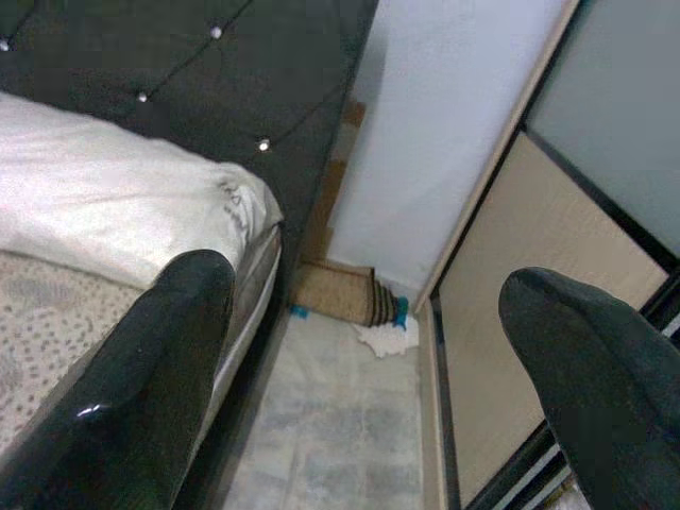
[INFO] the spot at x=290, y=397 camera distance: 1099 mm.
[INFO] the spot at x=176, y=219 depth estimate: 659 mm.
[INFO] farther object (the white crumpled cloth at x=383, y=338 | the spot at x=421, y=449): The white crumpled cloth at x=383, y=338.
